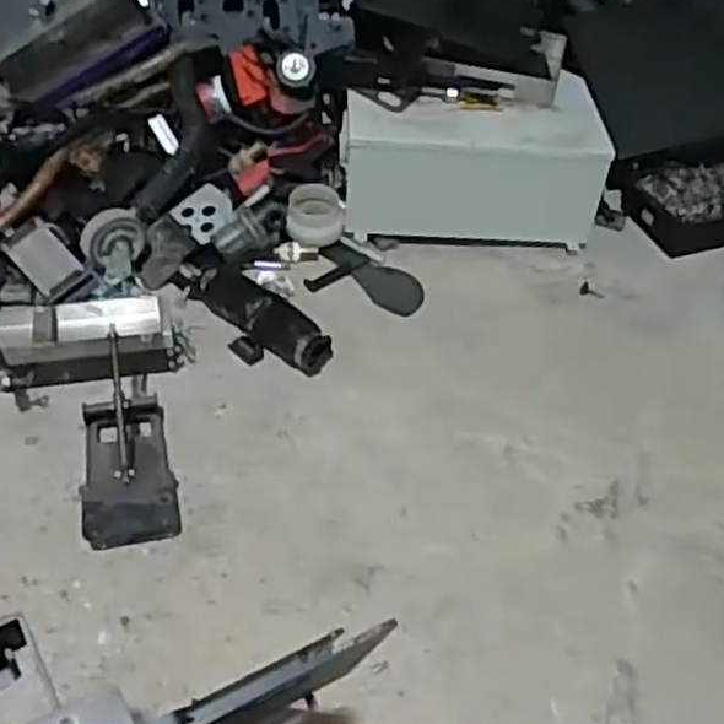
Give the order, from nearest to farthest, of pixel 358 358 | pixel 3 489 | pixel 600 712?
pixel 600 712 → pixel 3 489 → pixel 358 358

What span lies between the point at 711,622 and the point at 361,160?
0.866 m

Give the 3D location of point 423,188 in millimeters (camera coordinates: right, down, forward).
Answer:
(103, -288, 1472)

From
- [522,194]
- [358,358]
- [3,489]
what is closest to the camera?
[3,489]

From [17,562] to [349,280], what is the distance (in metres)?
0.648

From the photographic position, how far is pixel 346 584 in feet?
3.543

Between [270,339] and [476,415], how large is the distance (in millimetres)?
320

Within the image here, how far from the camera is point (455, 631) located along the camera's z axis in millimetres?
1037

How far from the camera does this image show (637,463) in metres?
1.203

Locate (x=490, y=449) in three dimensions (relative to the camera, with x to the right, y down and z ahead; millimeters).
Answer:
(177, 121, 1216)

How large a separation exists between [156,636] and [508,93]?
994mm

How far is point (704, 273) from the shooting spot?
148.7cm

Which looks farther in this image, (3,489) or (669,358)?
(669,358)

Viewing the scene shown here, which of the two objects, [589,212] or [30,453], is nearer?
[30,453]

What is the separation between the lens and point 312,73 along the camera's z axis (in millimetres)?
1521

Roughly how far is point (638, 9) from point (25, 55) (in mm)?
1124

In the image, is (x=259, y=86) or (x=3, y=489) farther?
(x=259, y=86)

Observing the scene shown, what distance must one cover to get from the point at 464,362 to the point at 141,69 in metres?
0.774

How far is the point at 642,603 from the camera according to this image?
106.5 centimetres

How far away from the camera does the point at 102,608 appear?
41.19 inches

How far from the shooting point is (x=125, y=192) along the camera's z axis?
4.821ft

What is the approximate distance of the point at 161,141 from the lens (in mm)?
1546

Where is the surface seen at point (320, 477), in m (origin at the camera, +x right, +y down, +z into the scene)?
(-0.054, 0.155, 1.188)
